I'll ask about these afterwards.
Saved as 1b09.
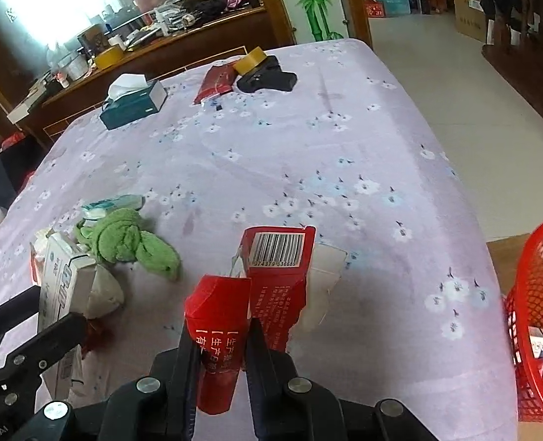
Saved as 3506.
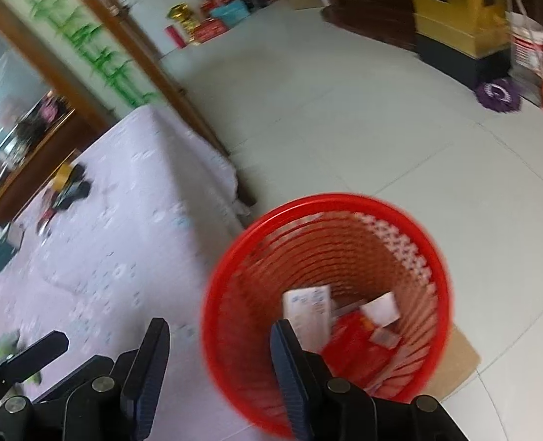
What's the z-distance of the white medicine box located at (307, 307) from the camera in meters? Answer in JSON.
{"estimate_m": 0.326}
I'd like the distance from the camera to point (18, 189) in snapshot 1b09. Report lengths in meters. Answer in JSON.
{"estimate_m": 1.011}
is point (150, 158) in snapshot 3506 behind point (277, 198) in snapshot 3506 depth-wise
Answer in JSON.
{"estimate": false}
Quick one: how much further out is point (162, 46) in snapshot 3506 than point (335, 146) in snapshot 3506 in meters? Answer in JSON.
{"estimate_m": 2.133}
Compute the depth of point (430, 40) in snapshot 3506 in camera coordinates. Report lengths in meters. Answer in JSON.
{"estimate_m": 1.396}
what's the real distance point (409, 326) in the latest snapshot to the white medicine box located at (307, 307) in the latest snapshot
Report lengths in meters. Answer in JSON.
{"estimate_m": 0.116}
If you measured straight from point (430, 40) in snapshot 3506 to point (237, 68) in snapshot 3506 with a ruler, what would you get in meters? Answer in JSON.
{"estimate_m": 1.637}
